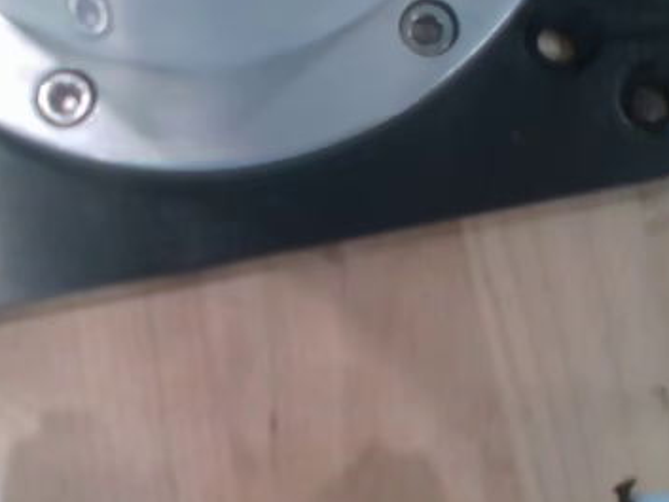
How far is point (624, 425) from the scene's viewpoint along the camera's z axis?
0.18 metres

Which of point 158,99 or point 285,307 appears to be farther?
point 285,307

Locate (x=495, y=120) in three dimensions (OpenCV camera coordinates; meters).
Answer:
(0.024, -0.019, 0.169)

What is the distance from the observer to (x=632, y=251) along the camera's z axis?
182 millimetres

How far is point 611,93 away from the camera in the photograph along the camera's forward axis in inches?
7.08

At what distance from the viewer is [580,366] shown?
17.9 centimetres

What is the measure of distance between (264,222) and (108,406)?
3.7 centimetres

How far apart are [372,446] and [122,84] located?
66 millimetres

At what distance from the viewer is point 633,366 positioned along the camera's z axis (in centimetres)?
18.0

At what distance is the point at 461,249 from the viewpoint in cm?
18.1

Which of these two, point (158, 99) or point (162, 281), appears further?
point (162, 281)

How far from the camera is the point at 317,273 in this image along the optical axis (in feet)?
0.59

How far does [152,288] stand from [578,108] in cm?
7.2

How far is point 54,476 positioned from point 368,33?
83mm

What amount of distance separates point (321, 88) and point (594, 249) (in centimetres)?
5.4

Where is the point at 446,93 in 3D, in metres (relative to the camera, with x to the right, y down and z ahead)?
(0.016, -0.023, 0.166)

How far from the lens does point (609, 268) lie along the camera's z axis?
181 mm

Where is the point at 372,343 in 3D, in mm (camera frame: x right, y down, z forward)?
(6, 14, 179)

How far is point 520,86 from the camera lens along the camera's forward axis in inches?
6.63

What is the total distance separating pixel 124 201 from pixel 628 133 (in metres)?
0.08
